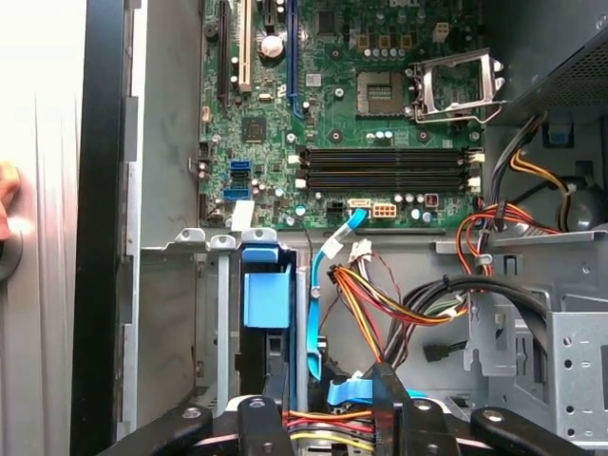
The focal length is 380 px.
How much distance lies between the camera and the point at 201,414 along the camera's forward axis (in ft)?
0.333

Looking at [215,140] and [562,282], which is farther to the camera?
[215,140]

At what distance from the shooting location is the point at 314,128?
1.068 ft

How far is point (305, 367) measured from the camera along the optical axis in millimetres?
189

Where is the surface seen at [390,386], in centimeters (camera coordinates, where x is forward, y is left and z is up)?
(12.9, -3.0, -5.3)

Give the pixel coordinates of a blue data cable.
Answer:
(313, 318)

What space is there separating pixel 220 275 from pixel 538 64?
0.814 ft

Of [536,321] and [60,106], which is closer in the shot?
[536,321]

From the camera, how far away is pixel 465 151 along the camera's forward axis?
11.94 inches

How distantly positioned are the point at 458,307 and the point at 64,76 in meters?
0.410

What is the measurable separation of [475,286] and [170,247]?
20.3 centimetres

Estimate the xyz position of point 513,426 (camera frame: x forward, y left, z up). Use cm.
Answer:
(10.0, -5.6, -5.2)

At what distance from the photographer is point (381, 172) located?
0.316 m

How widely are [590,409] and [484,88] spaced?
0.774 feet

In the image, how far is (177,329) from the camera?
0.942 feet

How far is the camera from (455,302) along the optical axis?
281 mm

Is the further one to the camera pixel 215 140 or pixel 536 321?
pixel 215 140

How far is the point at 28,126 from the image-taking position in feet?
1.171
